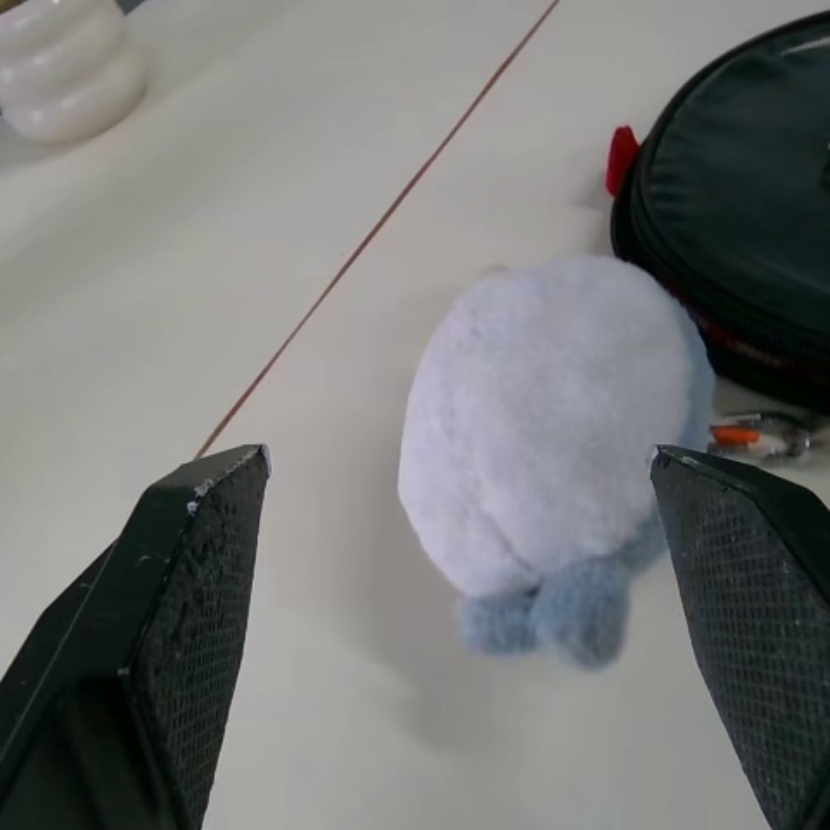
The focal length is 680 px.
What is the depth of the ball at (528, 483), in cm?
15.6
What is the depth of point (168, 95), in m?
0.414
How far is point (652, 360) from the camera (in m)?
0.148
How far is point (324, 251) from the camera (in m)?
0.273
